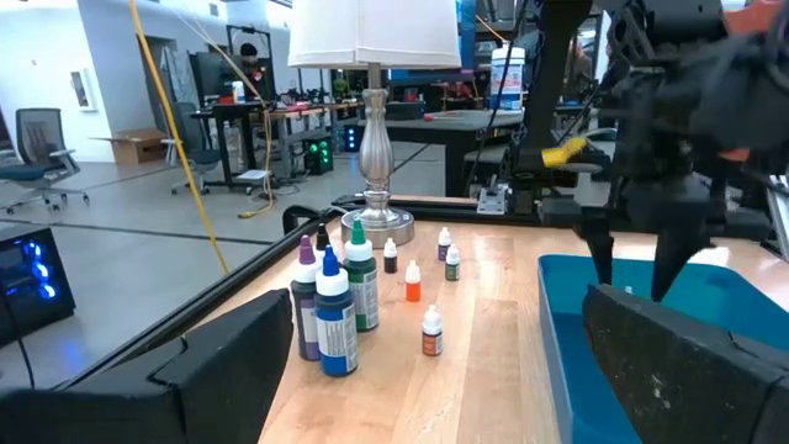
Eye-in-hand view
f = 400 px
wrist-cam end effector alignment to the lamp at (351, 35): left 7cm and up 11cm
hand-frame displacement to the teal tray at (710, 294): right 30cm, down 14cm and forward 25cm
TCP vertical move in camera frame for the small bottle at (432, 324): down
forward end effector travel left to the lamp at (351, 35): 42cm
